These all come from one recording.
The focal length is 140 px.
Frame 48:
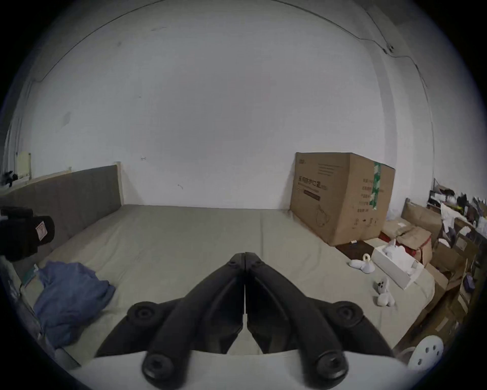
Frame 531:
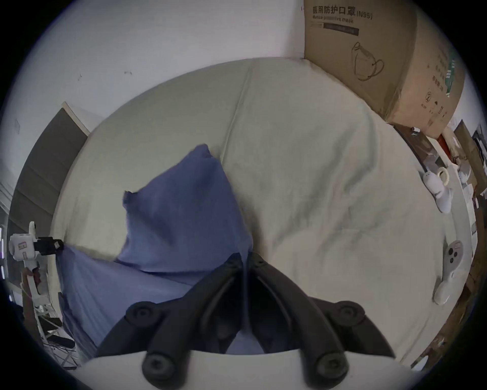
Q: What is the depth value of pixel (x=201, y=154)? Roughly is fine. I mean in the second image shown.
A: 21 cm
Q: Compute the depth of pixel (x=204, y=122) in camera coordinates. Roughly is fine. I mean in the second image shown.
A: 25 cm
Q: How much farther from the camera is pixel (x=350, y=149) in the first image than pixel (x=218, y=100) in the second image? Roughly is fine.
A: 82 cm
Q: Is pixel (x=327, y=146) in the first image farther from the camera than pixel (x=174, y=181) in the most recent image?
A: yes
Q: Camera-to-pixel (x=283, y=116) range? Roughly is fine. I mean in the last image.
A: 23 cm
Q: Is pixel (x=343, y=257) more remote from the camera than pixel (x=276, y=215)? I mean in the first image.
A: no
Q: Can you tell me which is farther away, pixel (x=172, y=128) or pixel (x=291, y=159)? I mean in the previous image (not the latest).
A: pixel (x=291, y=159)
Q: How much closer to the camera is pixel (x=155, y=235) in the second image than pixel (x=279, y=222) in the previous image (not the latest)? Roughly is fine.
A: 75 cm
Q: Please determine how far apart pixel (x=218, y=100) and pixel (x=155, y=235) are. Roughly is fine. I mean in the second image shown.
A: 31 cm
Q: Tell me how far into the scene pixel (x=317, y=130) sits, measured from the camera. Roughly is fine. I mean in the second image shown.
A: 21 cm
